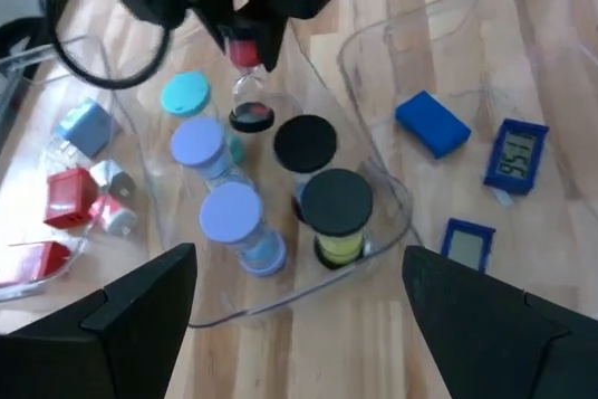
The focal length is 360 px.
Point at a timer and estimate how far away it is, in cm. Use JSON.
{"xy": [515, 155], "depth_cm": 30.4}
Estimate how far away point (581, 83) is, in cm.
33.5
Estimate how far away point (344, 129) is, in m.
0.375
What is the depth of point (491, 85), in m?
0.357
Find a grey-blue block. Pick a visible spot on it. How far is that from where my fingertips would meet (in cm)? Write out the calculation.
Where the fingertips would meet: at (300, 267), depth ≈ 11.0 cm
Grey-blue block: at (87, 129), depth ≈ 40.5 cm
Ahead = object depth - fingertip depth = 40.5 - 11.0 = 29.5 cm
Right of the fingertips ≈ -21.2 cm
Down from the fingertips ≈ -10.3 cm
Total distance = √(ahead² + right² + down²) = √(29.5² + (-21.2)² + (-10.3)²) = 37.8 cm
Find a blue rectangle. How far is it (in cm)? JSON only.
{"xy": [515, 184], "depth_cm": 29.5}
